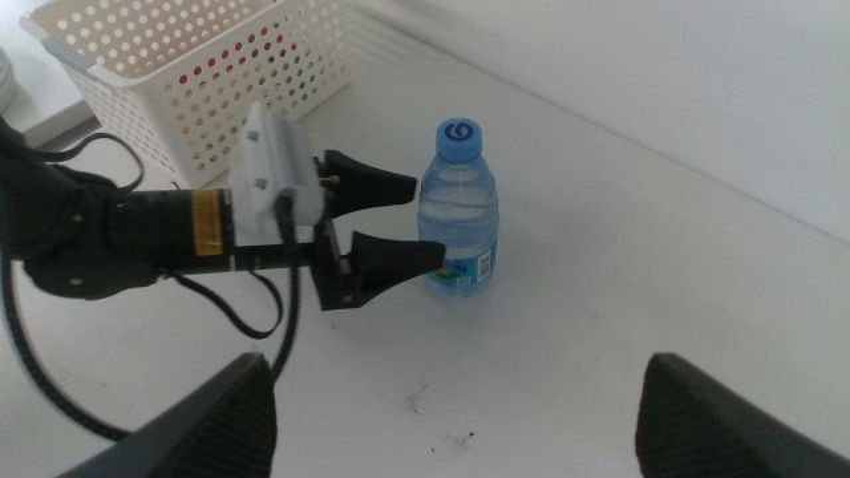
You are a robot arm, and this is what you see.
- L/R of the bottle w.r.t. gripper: right
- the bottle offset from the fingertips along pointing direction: 316 mm
